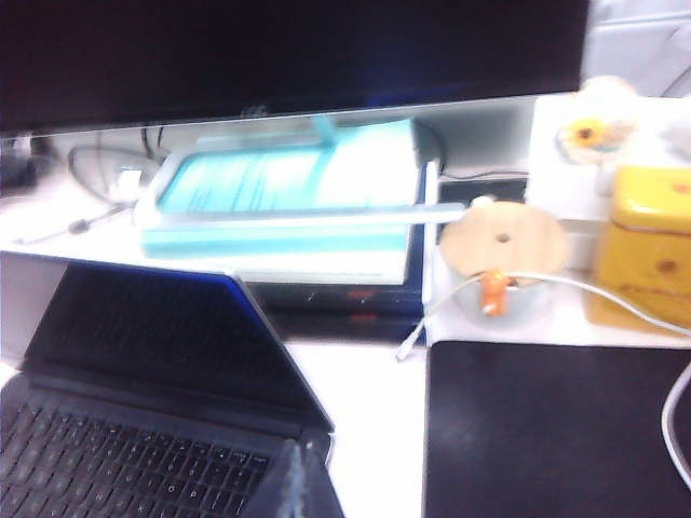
From this vantage point, how far off is the spot at pixel column 214, row 113 (mm)? Return JSON.
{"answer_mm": 424}
Compute the depth of the spot at pixel column 661, row 466 in camera coordinates. Report lengths in mm. Return JSON.
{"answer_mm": 349}
Could you work out the distance between the spot at pixel column 356, row 23 and the spot at pixel column 214, row 113 (mm)? Return JSON.
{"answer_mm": 146}
